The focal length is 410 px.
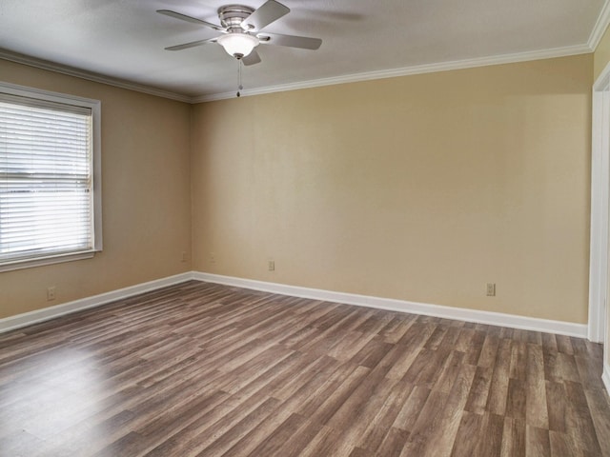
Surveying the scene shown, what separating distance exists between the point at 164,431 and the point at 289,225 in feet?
10.3

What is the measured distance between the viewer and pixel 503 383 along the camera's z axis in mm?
2803

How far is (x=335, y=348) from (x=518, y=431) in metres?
1.49

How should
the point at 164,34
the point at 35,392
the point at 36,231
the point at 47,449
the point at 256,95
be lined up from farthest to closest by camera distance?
the point at 256,95, the point at 36,231, the point at 164,34, the point at 35,392, the point at 47,449

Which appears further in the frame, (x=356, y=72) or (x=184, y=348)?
(x=356, y=72)

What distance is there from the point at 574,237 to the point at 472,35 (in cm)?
197

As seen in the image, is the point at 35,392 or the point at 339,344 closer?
the point at 35,392

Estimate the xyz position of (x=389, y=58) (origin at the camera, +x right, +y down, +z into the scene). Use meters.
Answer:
(0.80, -1.62, 3.90)

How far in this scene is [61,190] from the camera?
4207 millimetres

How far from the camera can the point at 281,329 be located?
3.85 metres

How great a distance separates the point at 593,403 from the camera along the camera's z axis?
99.3 inches

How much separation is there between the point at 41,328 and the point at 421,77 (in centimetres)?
444

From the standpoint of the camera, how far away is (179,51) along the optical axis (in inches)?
145

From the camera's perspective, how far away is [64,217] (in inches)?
168

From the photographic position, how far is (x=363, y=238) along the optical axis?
461cm

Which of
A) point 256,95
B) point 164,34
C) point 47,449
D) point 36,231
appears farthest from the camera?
point 256,95

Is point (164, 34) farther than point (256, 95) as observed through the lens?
No

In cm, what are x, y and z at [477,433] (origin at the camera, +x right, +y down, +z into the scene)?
(93, 112, 223)

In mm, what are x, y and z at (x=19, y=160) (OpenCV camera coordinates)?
(-2667, -637, 3832)

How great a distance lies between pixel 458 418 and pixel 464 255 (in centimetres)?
202

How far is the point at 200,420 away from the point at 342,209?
2.90 metres

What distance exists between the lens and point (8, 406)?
2.48m

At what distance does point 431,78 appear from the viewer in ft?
13.6
